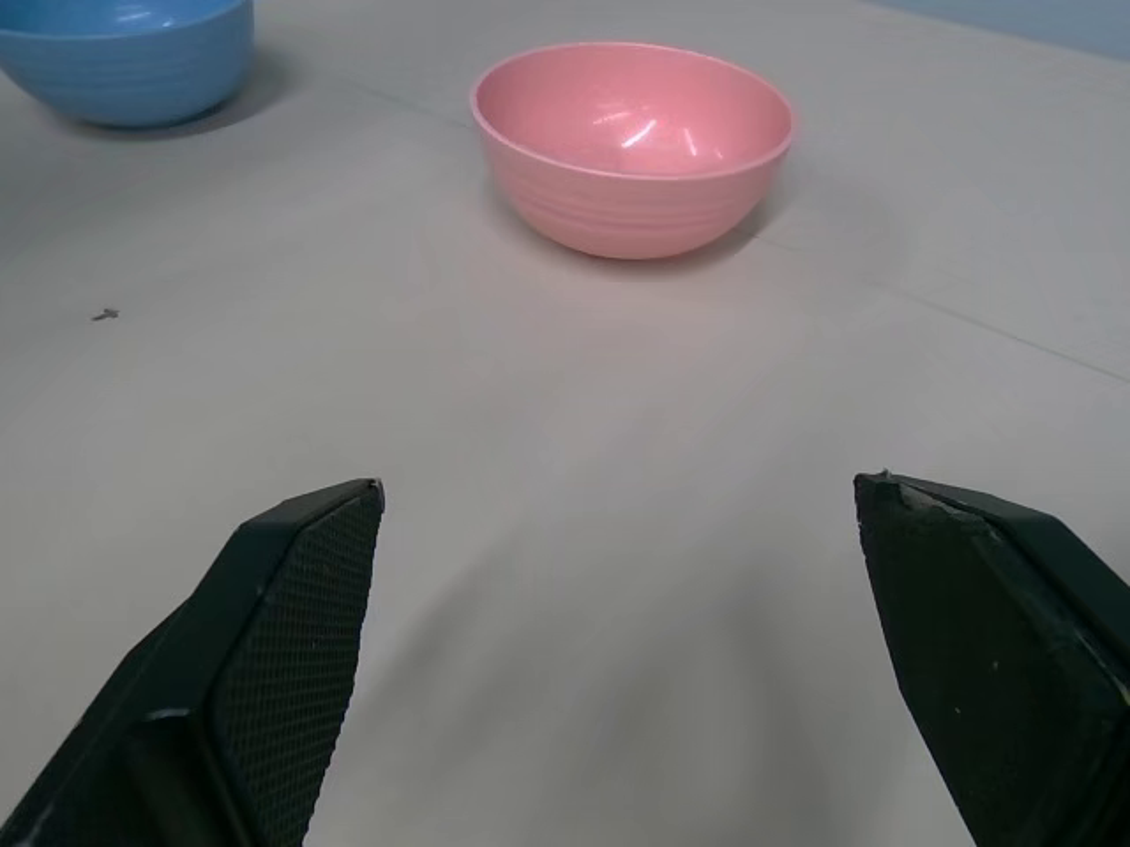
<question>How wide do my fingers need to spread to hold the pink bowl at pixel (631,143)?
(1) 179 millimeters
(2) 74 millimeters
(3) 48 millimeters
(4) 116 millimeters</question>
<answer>4</answer>
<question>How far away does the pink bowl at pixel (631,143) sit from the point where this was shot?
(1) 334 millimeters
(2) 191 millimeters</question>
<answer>1</answer>
